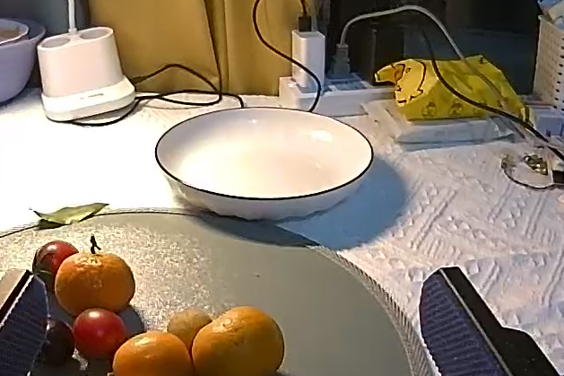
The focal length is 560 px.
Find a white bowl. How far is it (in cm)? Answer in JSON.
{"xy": [257, 161], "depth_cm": 48.3}
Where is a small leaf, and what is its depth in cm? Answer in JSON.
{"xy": [78, 214], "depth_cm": 40.3}
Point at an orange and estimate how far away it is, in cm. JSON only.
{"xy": [152, 359], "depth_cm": 23.6}
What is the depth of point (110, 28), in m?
0.644
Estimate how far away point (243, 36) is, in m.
0.634
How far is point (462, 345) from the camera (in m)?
0.090
